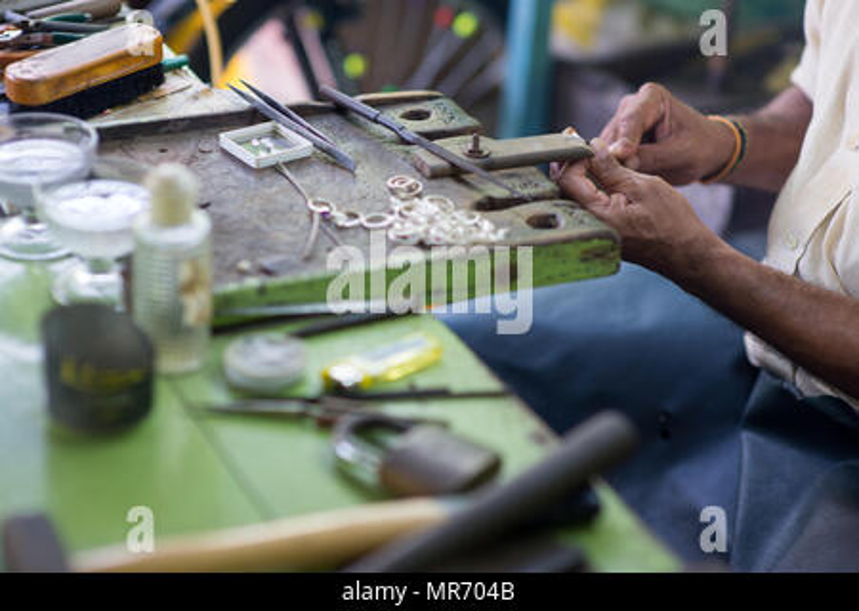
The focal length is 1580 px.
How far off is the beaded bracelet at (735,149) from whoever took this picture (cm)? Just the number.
143.0
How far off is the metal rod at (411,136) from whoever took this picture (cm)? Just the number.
117.2
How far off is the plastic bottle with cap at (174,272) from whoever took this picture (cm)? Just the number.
92.8
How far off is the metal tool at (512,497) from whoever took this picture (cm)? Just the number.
83.5
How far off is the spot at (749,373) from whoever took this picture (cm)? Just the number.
129.1
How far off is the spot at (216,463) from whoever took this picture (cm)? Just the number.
89.9
